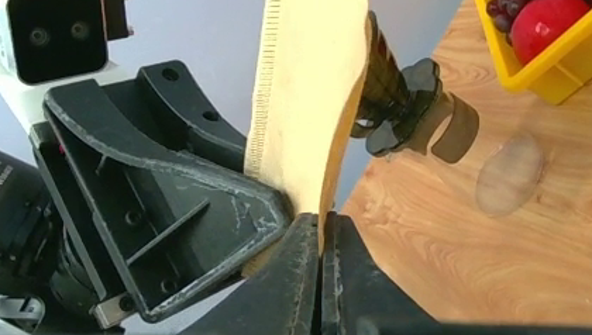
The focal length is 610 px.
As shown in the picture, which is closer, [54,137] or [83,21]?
[54,137]

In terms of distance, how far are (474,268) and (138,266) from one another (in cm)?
40.3

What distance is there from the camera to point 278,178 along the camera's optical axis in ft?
0.601

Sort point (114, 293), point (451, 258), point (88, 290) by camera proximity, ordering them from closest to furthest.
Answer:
point (114, 293) < point (88, 290) < point (451, 258)

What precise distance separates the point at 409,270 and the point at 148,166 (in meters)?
0.474

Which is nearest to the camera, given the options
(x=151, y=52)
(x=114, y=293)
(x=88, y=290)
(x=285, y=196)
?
(x=285, y=196)

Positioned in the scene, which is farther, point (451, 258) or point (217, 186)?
point (451, 258)

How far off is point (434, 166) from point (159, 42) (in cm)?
38.5

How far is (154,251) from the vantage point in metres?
0.228

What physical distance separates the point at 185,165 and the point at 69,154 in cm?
5.9

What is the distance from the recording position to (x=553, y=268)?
0.478 m

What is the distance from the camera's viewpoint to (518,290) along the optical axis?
49.9cm

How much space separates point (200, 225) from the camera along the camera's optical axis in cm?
21.2

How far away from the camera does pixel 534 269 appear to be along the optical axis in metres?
0.494

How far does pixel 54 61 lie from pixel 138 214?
0.085 m

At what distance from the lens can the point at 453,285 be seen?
1.881 feet

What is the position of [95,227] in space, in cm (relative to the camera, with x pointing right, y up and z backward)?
(-8.0, -2.4, -24.5)

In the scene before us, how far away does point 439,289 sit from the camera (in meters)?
0.587

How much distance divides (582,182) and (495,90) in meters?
0.198

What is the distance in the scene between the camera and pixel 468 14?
2.645ft

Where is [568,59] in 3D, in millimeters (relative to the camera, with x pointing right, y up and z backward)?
(242, 95, -521)

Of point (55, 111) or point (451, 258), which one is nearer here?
point (55, 111)

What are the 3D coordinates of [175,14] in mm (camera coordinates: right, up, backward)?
(-155, 199, -787)
